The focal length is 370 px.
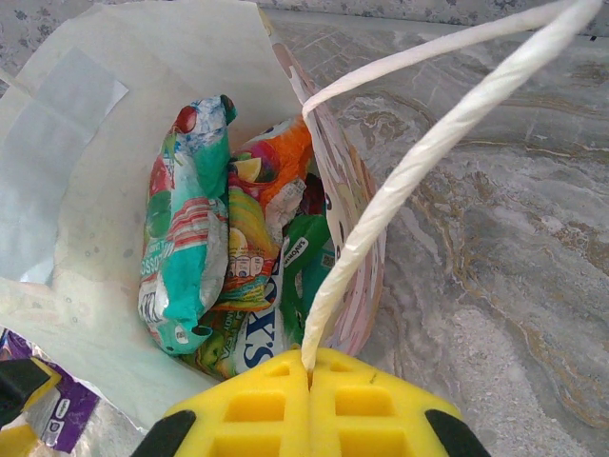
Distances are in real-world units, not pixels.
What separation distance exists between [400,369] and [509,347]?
9.4 centimetres

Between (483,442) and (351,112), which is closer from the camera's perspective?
(483,442)

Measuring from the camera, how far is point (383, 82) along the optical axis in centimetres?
43.6

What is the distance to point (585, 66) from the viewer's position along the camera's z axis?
36.4 centimetres

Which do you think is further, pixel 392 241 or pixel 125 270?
pixel 392 241

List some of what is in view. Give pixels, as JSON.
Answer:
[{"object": "teal packet", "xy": [186, 239]}, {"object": "white cord handle", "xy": [400, 200]}, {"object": "orange packet", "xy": [271, 182]}]

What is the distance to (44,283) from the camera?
20.8cm

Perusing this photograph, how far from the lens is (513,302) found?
0.320 metres

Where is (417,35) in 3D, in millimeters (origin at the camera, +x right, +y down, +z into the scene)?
(133, -231, 441)

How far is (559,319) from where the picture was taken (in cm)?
30.5

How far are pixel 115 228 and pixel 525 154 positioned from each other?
0.364 metres

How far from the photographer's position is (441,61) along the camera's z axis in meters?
0.419

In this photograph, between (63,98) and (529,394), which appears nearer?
(63,98)

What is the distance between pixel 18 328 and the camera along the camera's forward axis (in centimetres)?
18.2

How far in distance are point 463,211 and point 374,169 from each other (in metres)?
0.102

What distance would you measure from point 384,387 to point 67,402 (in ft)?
1.551

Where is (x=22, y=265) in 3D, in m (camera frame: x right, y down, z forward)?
(-0.154, 0.020, 0.200)

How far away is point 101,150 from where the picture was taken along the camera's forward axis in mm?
241
